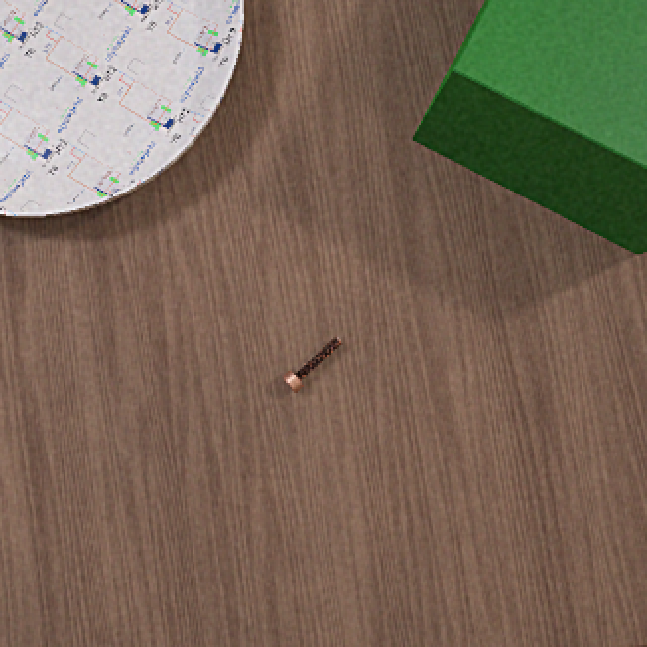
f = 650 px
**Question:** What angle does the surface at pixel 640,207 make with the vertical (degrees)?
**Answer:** 0°

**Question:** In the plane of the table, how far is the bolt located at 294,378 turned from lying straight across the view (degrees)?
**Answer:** 42°

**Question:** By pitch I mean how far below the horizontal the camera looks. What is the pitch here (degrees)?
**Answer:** 83°

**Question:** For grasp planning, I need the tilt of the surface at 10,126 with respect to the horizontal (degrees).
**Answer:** 0°

